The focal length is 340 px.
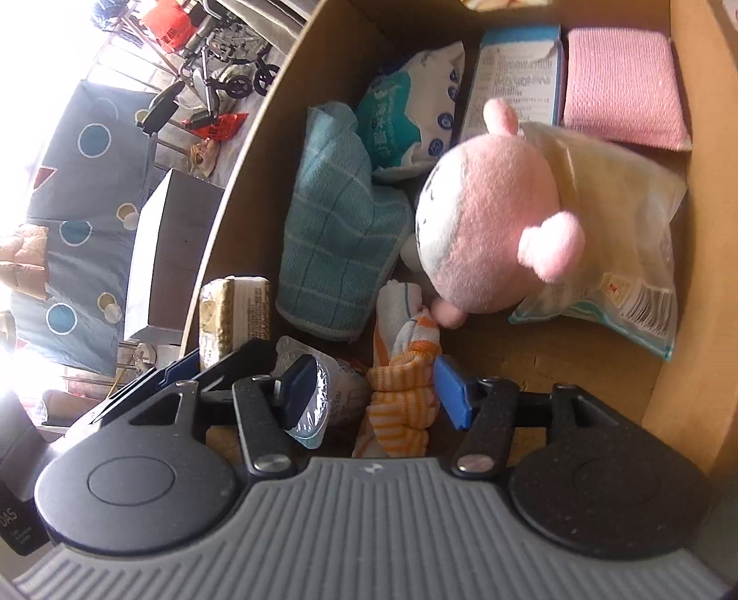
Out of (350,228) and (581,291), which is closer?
(581,291)

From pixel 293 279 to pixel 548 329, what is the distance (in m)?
0.17

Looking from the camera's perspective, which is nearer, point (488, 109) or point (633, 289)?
point (633, 289)

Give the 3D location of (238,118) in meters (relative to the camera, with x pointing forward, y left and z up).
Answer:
(1.696, 0.764, 0.921)

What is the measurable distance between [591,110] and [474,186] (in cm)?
12.0

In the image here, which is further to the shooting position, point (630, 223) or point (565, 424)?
point (630, 223)

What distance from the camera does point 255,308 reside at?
162 mm

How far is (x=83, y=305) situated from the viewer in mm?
1616

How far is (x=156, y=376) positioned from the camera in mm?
171

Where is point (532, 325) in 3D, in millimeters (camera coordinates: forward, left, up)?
(187, -93, -25)

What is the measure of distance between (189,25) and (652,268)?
6.792ft

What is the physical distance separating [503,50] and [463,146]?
0.462 ft

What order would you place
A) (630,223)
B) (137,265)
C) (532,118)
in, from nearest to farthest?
(630,223), (532,118), (137,265)

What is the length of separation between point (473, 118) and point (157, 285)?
104.6 cm

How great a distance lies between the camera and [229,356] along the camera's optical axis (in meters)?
0.14

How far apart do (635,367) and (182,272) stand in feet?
3.86

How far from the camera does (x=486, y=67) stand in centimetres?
22.0

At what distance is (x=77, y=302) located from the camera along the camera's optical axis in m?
1.58

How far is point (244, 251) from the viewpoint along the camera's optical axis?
0.760ft

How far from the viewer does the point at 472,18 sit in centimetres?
22.1

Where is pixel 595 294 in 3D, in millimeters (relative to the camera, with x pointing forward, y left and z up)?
(139, -105, -6)

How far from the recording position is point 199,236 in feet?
3.61

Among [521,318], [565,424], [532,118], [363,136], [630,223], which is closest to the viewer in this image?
[565,424]
